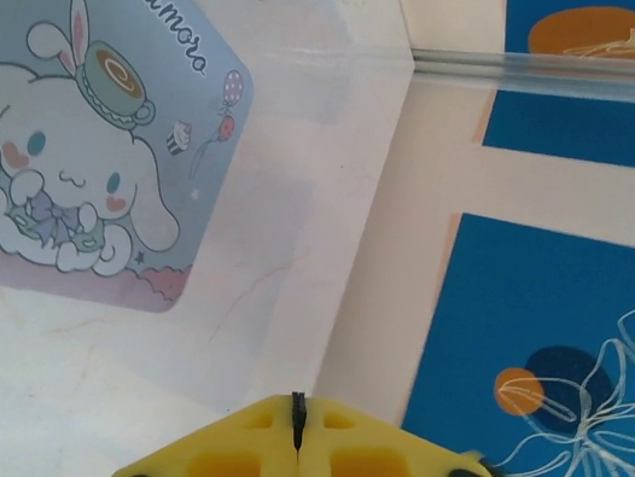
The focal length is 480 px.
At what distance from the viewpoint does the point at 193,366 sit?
39.0 centimetres

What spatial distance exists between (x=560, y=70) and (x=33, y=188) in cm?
77.4

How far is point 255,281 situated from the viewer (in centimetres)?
45.6

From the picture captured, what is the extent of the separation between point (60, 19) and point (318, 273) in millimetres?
478

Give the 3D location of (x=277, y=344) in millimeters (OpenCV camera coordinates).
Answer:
(-46, 120, 534)

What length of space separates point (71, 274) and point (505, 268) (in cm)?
64.3

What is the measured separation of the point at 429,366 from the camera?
69.5 centimetres

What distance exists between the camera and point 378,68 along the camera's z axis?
62.9cm

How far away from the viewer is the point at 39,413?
25.8cm

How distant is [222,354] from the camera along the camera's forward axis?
0.43 meters

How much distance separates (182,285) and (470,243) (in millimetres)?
575

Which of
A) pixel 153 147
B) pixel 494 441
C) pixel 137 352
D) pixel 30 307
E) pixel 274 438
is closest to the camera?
pixel 274 438

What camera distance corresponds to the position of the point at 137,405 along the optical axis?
33.4 cm

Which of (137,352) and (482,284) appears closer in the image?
(137,352)

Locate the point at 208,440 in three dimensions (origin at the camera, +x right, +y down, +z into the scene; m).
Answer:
(-0.017, 0.031, 0.072)

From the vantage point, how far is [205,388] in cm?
41.6

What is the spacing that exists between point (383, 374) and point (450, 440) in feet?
0.41

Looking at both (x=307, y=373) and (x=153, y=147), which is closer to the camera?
(x=153, y=147)

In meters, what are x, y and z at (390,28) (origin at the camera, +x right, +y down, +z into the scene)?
(0.096, -0.279, 0.636)

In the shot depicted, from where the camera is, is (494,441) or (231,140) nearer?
(231,140)

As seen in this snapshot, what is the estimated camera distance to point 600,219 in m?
0.68

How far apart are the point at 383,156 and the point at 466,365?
32.8cm

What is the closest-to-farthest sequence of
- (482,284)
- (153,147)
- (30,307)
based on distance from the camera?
1. (153,147)
2. (30,307)
3. (482,284)
